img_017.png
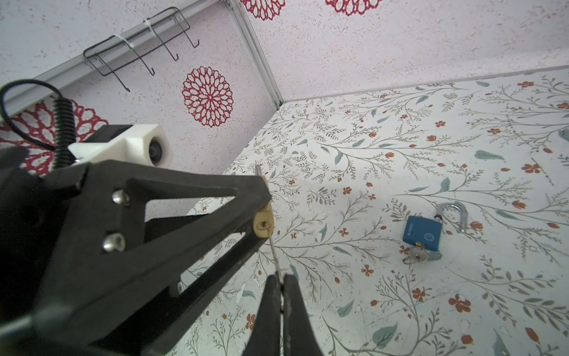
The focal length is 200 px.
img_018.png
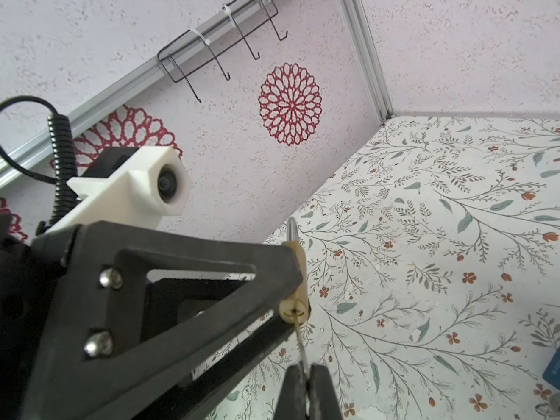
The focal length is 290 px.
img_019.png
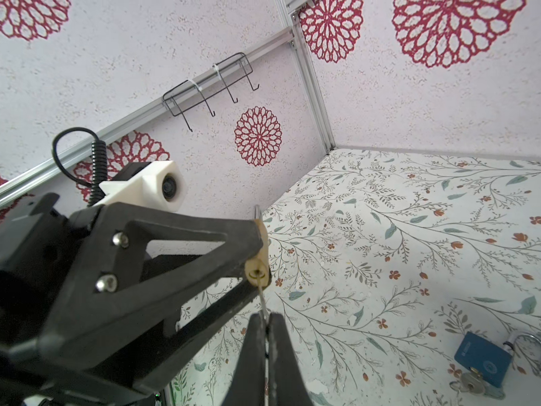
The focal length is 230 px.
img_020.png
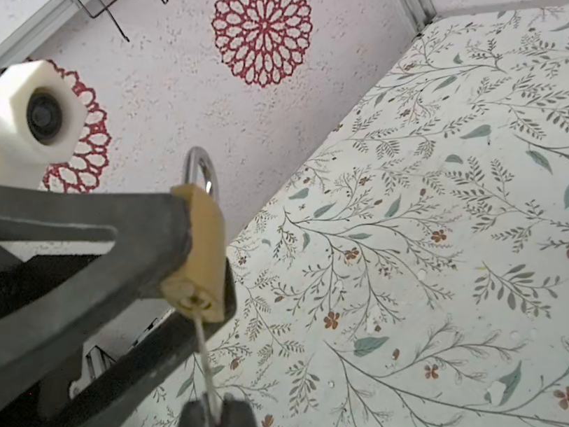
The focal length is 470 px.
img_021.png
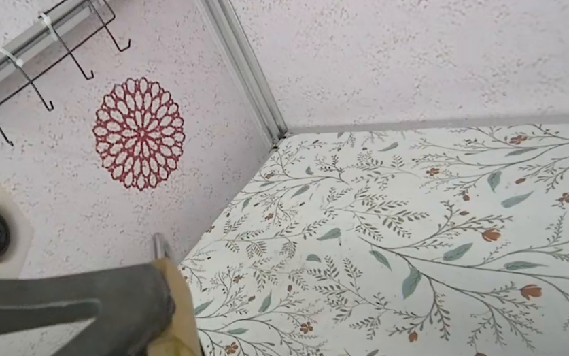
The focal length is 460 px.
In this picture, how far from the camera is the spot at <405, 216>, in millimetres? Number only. 575
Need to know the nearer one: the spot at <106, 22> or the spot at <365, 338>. spot at <365, 338>
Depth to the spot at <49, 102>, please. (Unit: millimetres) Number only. 604
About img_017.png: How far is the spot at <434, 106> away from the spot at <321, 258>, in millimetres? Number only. 378
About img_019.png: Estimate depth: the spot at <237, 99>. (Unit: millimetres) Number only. 650
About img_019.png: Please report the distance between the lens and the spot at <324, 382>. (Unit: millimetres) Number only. 305
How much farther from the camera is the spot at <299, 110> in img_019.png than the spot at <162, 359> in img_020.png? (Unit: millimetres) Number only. 656
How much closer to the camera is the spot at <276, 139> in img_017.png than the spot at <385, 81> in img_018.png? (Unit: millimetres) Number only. 139
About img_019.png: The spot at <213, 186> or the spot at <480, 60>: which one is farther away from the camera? spot at <213, 186>
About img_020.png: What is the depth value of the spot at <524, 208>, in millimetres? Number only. 446
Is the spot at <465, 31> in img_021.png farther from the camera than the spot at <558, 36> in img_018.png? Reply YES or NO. YES
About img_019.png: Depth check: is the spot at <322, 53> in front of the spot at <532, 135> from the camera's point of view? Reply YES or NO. NO
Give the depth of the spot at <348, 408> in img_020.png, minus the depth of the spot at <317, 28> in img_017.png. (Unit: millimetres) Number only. -155
